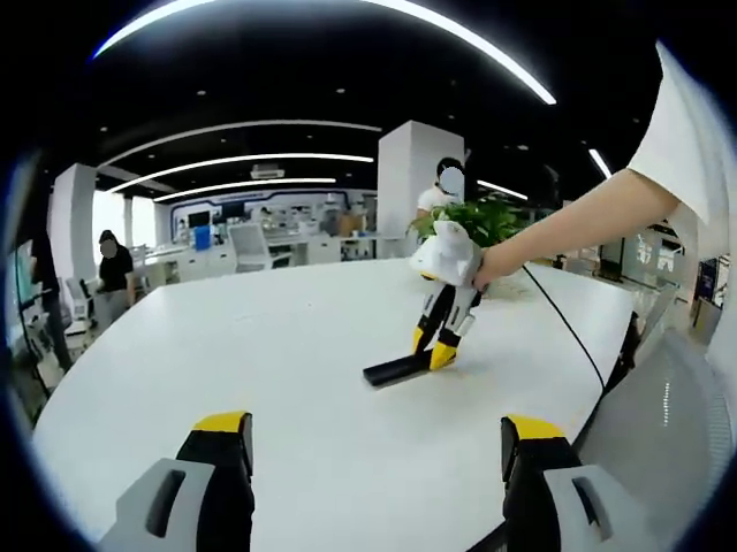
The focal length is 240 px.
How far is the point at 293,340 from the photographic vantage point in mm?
426

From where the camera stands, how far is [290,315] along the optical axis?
1.772 feet

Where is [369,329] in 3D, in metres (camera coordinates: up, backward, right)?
(-0.068, -0.482, -0.026)

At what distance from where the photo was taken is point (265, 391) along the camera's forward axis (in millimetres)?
285

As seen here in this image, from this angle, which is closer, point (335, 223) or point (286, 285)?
point (286, 285)

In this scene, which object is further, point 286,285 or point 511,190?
point 511,190

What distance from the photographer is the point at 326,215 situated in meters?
3.18

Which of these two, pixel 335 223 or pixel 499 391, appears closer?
pixel 499 391

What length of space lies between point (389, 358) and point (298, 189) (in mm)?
5654

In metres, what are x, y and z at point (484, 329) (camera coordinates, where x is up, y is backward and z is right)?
(-0.072, -0.482, 0.216)

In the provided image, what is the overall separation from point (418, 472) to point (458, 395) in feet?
0.44

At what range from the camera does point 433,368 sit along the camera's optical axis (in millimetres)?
341

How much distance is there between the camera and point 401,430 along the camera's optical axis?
0.24m

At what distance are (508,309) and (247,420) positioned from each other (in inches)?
25.33

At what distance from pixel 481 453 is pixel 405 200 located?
3.24 meters

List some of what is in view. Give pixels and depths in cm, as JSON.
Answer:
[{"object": "remote", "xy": [400, 369], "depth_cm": 33.4}]

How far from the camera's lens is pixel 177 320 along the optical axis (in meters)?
0.47

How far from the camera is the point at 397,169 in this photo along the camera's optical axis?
10.443 ft
